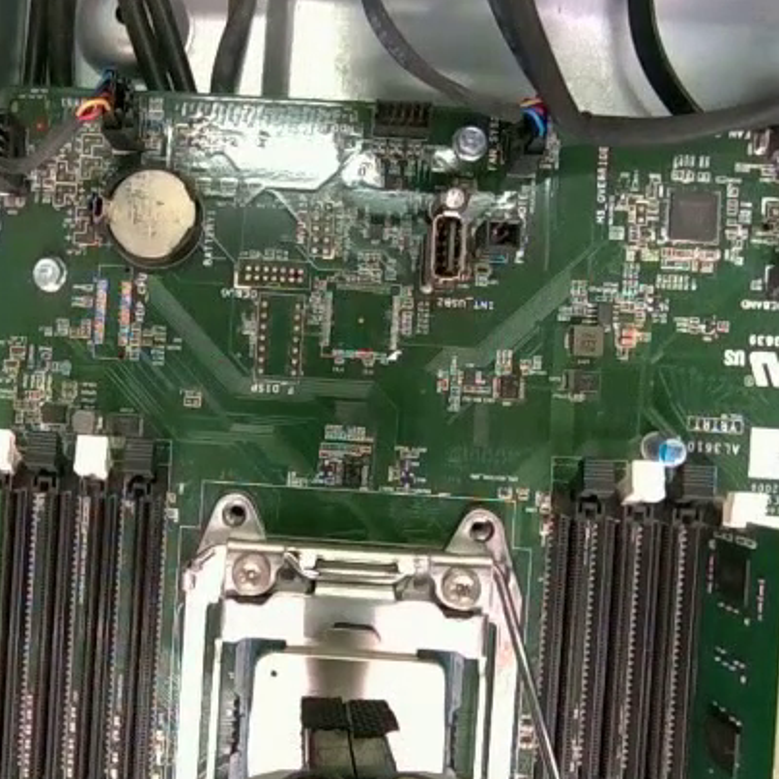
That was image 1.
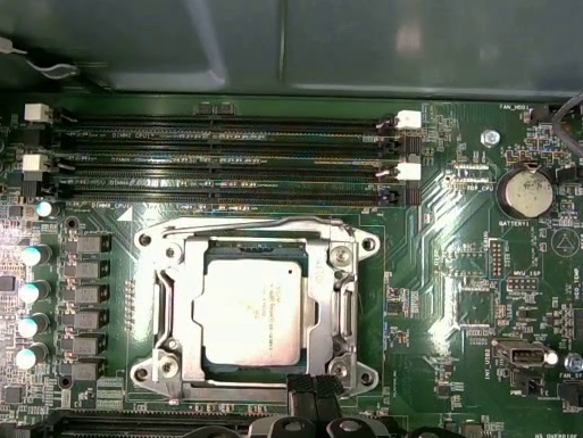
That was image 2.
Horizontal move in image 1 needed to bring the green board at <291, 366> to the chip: right.
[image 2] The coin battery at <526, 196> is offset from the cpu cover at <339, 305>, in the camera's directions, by 8 cm right, 4 cm up and 0 cm forward.
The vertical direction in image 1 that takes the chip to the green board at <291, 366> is down.
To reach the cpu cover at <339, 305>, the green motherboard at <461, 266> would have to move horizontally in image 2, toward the left.
